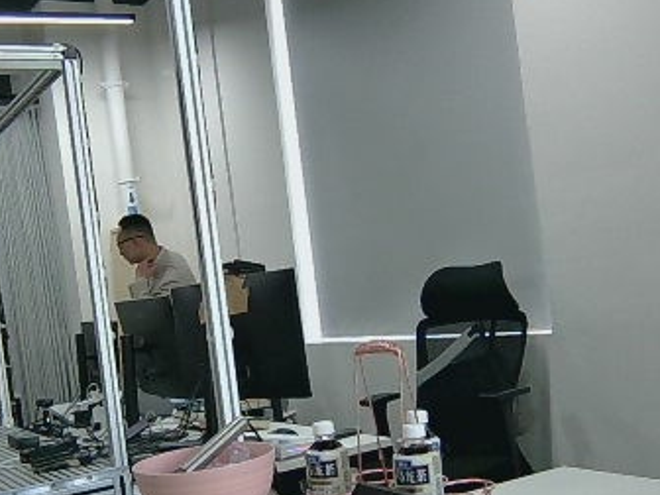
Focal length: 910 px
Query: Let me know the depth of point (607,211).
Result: Approx. 3.07 m.
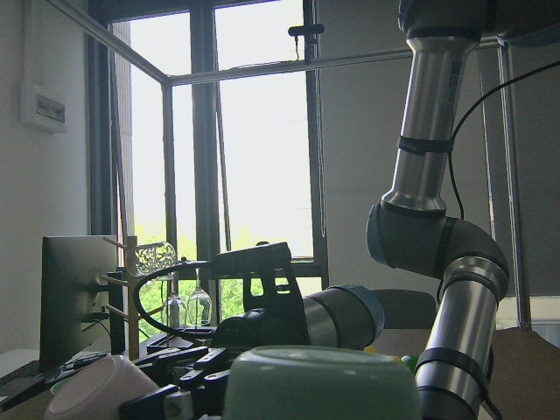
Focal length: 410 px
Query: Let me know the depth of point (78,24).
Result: Approx. 1.06 m.
